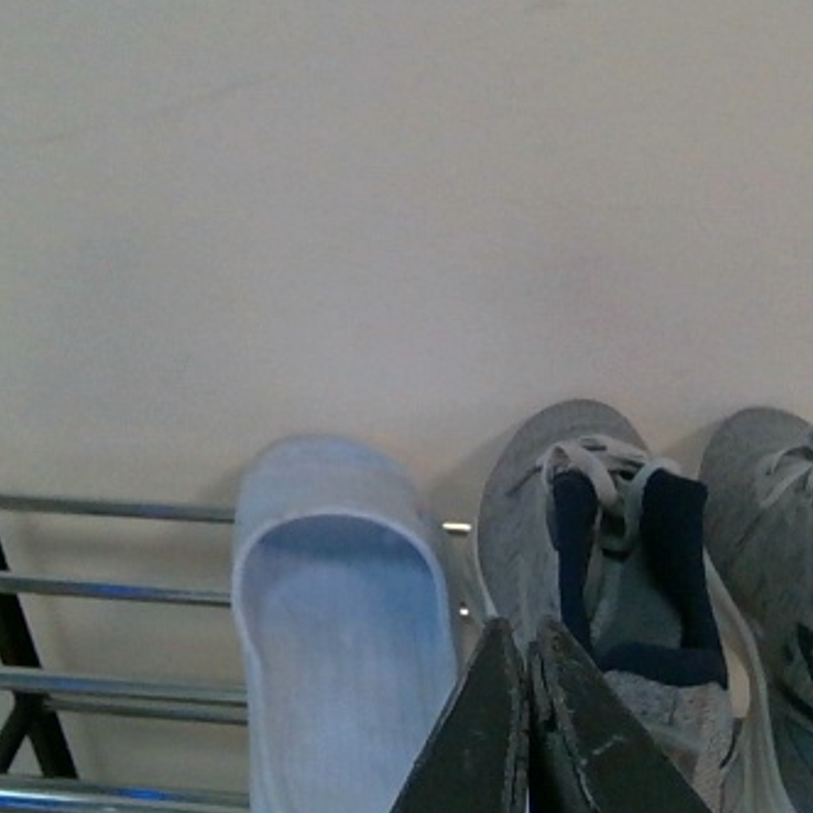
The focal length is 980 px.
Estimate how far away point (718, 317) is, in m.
0.485
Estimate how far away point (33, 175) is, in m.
0.461
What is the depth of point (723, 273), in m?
0.473
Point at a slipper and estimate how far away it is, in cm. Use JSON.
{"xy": [339, 581], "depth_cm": 44.1}
